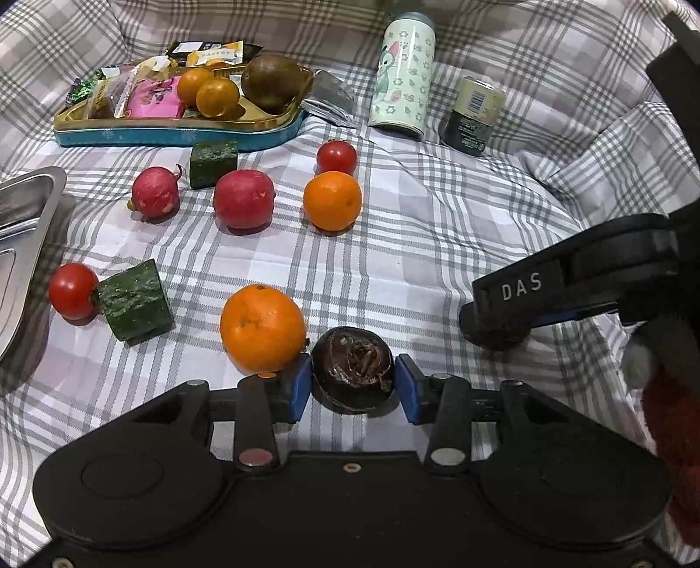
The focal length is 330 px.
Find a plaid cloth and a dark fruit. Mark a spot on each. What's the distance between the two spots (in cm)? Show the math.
Plaid cloth: pixel (586, 147), depth ≈ 31.0 cm
Dark fruit: pixel (351, 359), depth ≈ 14.1 cm
Gap across the image ≈ 36.4 cm
Depth gap = 31.0 − 14.1 = 16.9 cm
Total distance = √(gap across the image² + depth gap²) = √(36.4² + 16.9²) = 40.1 cm
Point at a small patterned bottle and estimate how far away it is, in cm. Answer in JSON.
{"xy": [404, 74], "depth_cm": 29.7}
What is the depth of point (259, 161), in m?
0.253
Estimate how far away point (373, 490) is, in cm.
5.2
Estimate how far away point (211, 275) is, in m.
0.184
